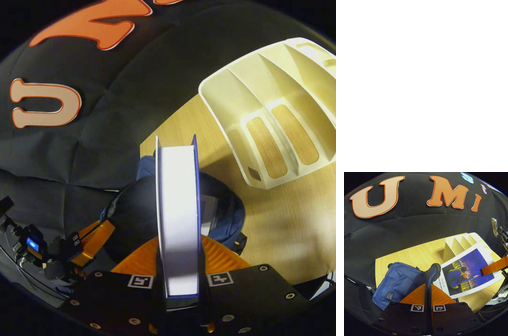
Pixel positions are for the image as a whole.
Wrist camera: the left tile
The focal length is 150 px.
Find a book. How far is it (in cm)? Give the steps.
Location: (178, 210)
Edges: (157, 224), (201, 222)
Apparent size = √((201 − 157)² + (224 − 222)²) = 44 px
Real size ≈ 3.8 cm
Distance = focal length × real size / apparent size = 150 × 3.8 / 44 = 13.0 cm
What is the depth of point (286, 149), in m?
0.268
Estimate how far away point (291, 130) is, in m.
0.261
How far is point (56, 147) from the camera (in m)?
0.525
